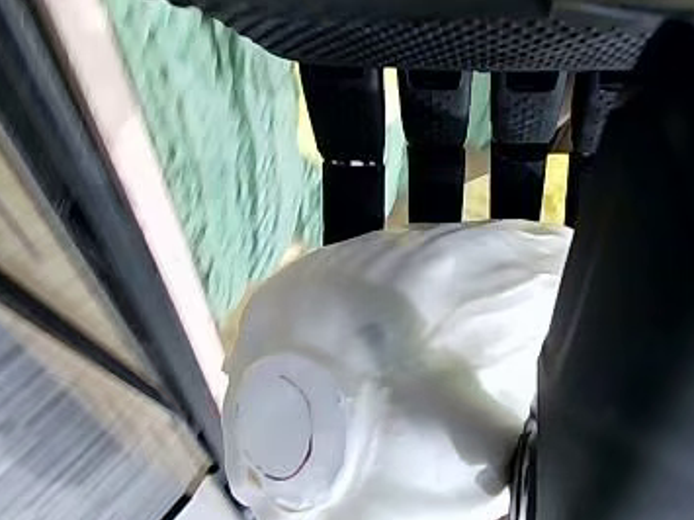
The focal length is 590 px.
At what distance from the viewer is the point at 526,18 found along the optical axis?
0.217ft

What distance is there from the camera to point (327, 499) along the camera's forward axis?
0.354ft

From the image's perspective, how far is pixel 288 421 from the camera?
0.11 meters

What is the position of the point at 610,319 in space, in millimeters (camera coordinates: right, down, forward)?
(25, 6, 53)

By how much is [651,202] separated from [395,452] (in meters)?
0.07

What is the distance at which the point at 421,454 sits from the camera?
102 millimetres

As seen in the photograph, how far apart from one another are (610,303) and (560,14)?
0.03 m

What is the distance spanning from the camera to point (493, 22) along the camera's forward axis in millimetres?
72

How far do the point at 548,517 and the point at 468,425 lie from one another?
0.102 feet

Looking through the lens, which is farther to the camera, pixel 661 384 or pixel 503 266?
pixel 503 266

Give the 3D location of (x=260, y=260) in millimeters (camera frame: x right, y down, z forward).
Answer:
(-57, 1, 447)

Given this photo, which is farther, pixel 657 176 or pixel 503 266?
pixel 503 266

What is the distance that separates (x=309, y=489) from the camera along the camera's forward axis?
0.11 m

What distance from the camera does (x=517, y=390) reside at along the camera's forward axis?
104mm

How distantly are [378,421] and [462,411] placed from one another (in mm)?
14

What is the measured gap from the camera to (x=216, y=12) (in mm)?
78

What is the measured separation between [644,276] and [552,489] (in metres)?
0.03

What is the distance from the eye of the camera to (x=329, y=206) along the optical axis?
0.15 metres

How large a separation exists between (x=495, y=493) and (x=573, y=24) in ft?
0.26

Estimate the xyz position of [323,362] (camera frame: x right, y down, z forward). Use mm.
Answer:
(-3, 18, 108)

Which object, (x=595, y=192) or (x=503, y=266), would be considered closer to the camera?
(x=595, y=192)
